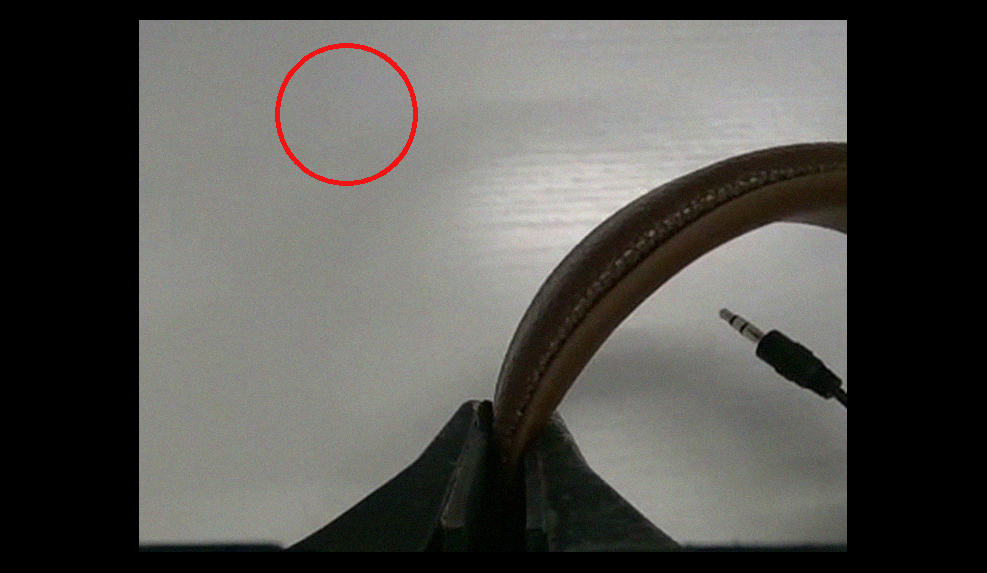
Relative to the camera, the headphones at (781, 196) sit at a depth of 13 cm.
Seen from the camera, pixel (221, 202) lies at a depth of 25 cm.
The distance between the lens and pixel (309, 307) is 24 cm.
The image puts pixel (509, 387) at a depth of 13 cm.
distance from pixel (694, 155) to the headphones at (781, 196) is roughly 13 cm
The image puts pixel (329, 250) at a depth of 24 cm.
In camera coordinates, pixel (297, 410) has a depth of 24 cm.
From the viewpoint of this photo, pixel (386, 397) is 24 cm away.
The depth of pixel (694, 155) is 25 cm.
